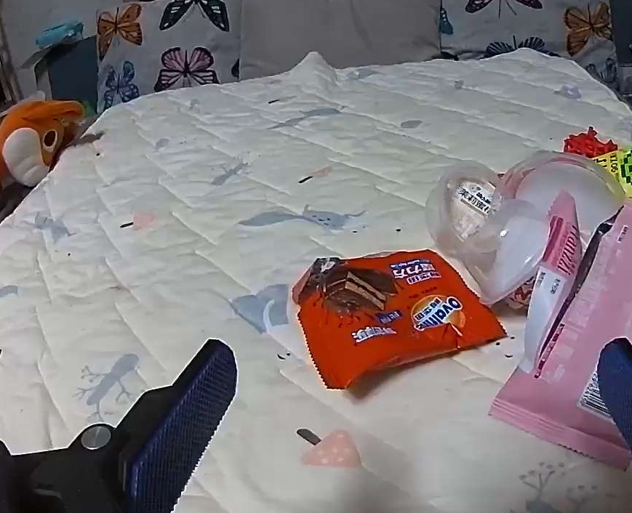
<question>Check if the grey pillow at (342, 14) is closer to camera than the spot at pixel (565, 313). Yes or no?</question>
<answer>no</answer>
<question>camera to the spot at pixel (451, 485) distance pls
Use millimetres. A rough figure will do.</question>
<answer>about 184 millimetres</answer>
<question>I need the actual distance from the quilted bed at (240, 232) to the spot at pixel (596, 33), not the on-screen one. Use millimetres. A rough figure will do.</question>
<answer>about 1260 millimetres</answer>
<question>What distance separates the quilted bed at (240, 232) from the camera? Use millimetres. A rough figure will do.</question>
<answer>about 366 millimetres</answer>
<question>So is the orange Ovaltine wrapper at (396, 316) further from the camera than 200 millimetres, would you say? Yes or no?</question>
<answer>yes</answer>
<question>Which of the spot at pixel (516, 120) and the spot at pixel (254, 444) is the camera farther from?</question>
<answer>the spot at pixel (516, 120)</answer>
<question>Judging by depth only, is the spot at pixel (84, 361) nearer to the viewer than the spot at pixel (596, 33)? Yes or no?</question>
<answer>yes</answer>
